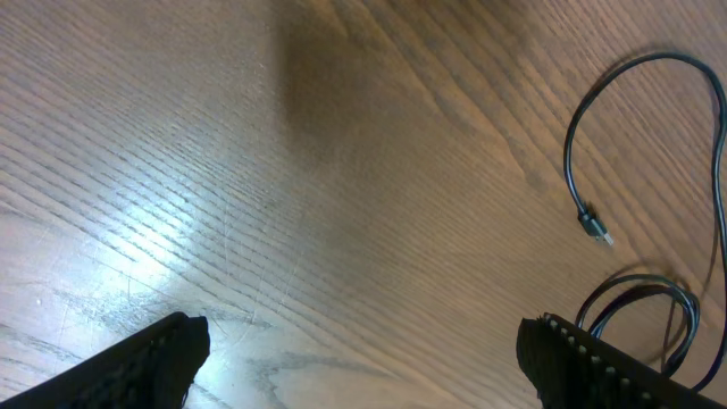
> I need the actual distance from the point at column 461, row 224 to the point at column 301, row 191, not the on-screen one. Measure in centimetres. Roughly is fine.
I'd say 12 centimetres.
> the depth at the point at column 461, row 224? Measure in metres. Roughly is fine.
About 0.27 metres from the camera.
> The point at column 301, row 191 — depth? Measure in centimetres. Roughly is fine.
Roughly 23 centimetres from the viewpoint.
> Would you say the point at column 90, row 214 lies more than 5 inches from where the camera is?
yep
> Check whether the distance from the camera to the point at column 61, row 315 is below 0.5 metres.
yep
